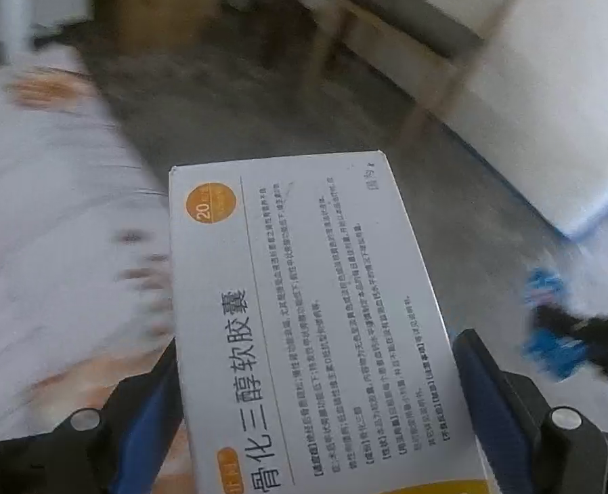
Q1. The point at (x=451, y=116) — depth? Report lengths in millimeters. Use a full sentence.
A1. In camera coordinates, the point at (x=451, y=116) has a depth of 1395 mm.

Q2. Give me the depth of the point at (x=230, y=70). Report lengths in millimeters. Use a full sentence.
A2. Measured from the camera, the point at (x=230, y=70) is 1298 mm away.

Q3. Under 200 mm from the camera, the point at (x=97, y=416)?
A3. yes

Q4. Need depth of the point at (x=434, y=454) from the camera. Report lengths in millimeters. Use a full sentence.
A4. Measured from the camera, the point at (x=434, y=454) is 89 mm away.

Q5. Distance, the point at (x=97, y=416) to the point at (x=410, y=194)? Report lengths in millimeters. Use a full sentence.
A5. The point at (x=97, y=416) and the point at (x=410, y=194) are 1166 mm apart.

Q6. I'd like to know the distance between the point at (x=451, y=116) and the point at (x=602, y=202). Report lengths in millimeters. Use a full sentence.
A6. A string stretched from the point at (x=451, y=116) to the point at (x=602, y=202) would measure 630 mm.

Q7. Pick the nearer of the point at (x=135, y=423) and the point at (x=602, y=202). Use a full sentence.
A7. Between the point at (x=135, y=423) and the point at (x=602, y=202), the one more in the foreground is the point at (x=135, y=423).

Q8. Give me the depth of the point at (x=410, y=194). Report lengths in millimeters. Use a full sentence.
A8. Relative to the camera, the point at (x=410, y=194) sits at a depth of 1170 mm.

